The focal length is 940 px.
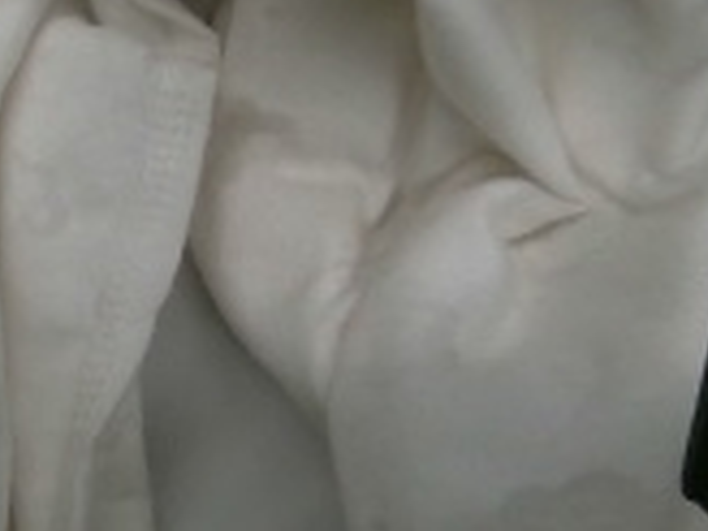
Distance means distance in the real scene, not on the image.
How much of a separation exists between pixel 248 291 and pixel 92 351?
0.084ft

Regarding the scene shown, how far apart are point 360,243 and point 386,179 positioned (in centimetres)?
1.1

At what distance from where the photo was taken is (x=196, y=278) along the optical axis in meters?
0.153

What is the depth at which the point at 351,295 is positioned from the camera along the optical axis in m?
0.136

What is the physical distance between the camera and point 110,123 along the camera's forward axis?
0.137 metres

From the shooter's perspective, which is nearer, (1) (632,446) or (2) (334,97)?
(1) (632,446)

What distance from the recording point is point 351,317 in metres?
0.133

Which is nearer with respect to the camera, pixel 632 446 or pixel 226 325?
pixel 632 446

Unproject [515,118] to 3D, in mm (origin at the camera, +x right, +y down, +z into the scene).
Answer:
(20, -19, 129)

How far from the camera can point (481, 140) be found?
0.137 metres

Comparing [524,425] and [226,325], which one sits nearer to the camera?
[524,425]

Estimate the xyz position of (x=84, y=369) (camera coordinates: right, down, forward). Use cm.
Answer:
(-3.8, 1.5, 12.9)

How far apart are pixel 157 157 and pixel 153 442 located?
47 mm

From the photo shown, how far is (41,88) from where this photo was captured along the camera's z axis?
137mm

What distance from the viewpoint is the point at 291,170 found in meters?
0.145

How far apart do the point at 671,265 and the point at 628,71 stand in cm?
2.5

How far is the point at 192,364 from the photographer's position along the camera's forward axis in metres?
0.152

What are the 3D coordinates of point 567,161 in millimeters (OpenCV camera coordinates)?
(27, -14, 133)

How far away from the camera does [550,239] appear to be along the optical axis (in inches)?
5.29

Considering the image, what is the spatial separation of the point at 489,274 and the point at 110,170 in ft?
0.183

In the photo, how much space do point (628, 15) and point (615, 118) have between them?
0.044ft
